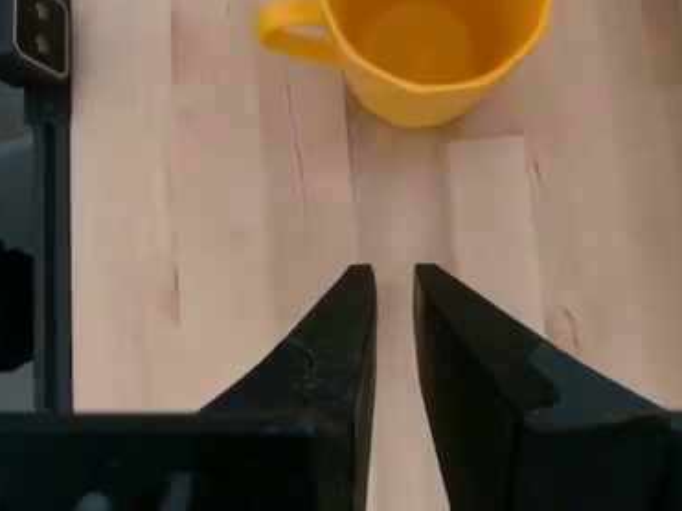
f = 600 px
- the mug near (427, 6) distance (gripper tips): 9.4 in
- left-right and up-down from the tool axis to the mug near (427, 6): Right 1.3 in, then up 1.3 in
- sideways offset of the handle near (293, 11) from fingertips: Left 1.2 in
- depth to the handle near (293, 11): 9.6 in
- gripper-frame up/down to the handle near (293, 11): Up 1.4 in
